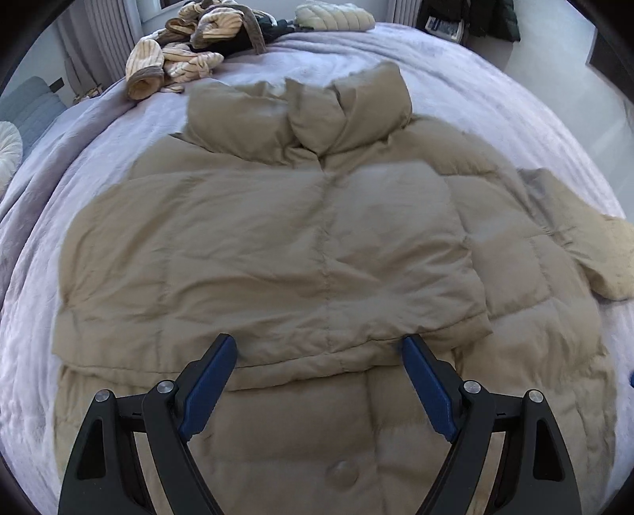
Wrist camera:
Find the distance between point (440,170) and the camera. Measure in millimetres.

About 193 millimetres

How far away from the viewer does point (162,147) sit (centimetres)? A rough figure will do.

About 19 centimetres

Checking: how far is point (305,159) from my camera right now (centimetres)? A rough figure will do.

About 21 centimetres

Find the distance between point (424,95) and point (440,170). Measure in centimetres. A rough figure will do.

About 25 centimetres

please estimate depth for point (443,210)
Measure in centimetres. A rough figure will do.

About 14 centimetres

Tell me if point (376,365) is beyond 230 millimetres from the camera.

No

